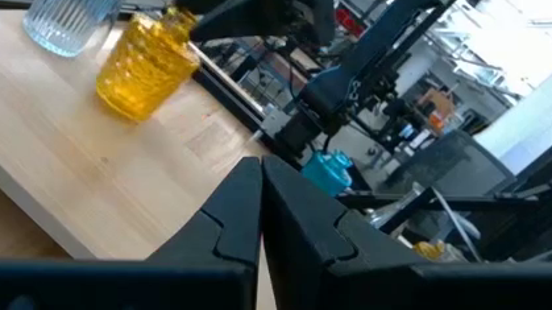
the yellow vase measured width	0.065 meters.
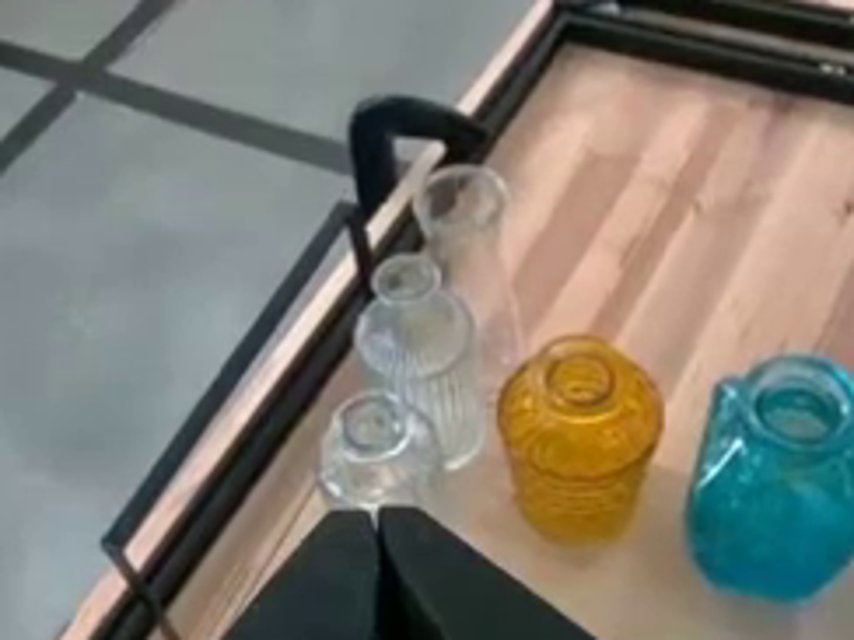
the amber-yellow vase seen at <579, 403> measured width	0.067 meters.
